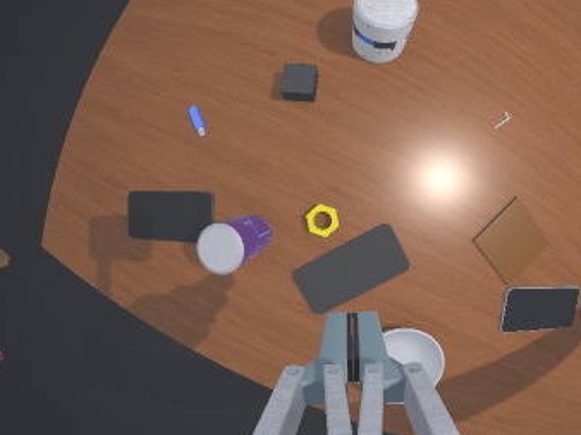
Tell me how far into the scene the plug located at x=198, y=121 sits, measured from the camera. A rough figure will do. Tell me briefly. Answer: Roughly 0.45 m from the viewpoint.
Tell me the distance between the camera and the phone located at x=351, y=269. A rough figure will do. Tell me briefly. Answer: Around 0.43 m.
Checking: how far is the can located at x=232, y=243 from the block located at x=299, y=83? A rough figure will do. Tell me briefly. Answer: 0.22 m
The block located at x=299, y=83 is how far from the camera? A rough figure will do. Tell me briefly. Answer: Roughly 0.39 m from the viewpoint.
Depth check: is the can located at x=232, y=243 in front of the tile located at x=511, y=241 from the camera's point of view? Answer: Yes.
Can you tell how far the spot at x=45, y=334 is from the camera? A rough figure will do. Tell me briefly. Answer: 1.47 m or so.
